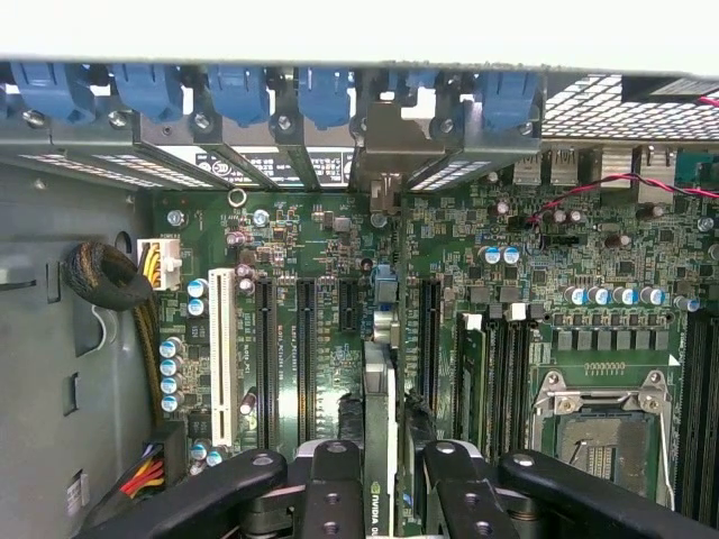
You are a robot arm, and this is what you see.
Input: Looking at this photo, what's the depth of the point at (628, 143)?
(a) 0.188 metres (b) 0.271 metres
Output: a
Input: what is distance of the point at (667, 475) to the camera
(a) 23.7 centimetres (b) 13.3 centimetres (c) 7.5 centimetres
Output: a
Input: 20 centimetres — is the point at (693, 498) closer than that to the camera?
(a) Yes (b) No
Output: b
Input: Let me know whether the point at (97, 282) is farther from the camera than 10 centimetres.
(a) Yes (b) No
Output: a
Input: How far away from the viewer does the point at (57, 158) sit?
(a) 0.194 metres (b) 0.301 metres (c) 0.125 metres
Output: c
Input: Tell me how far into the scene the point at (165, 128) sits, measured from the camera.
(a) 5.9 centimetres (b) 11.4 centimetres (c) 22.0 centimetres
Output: b
